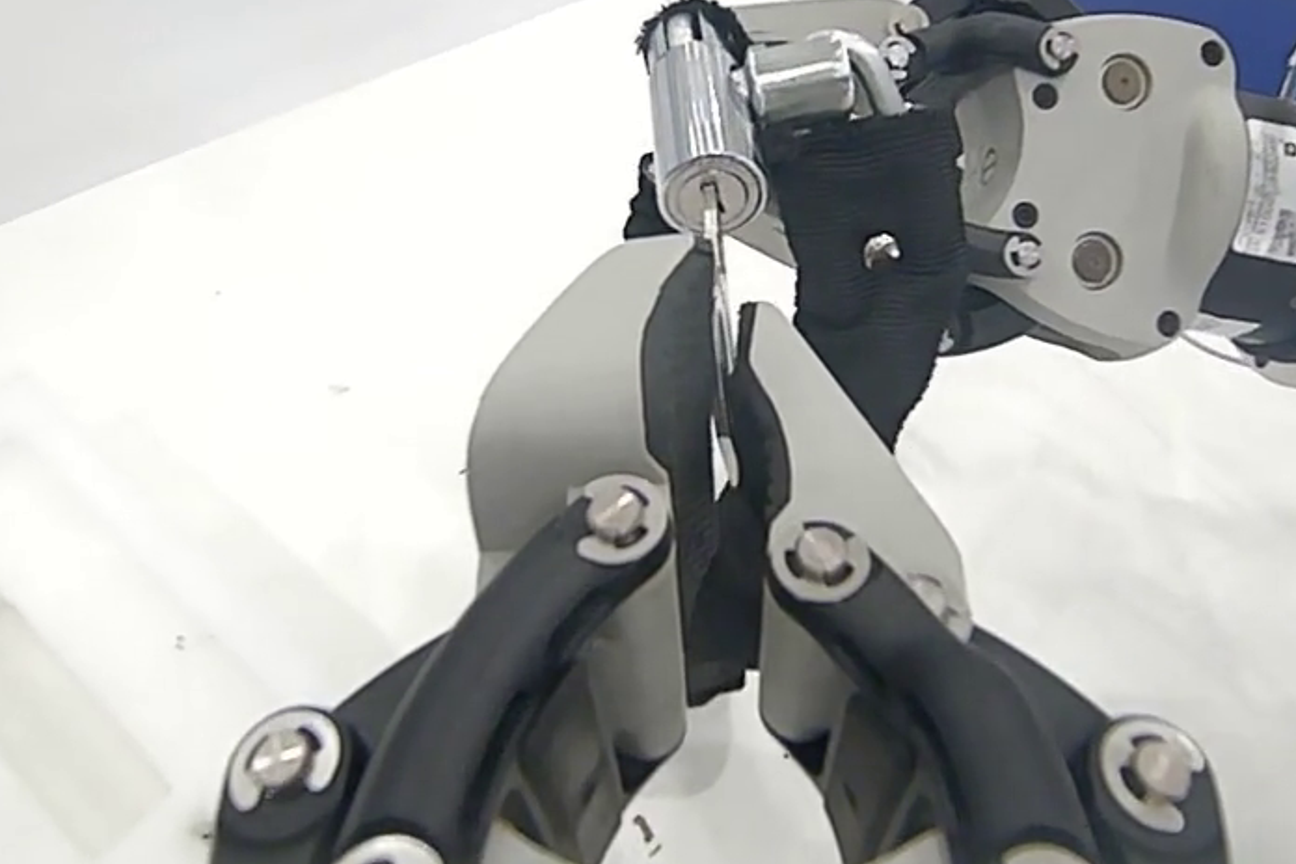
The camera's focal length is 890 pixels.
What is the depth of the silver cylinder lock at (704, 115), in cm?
14.7
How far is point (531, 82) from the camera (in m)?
0.553
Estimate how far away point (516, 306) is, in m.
0.416
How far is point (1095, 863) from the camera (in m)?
0.063
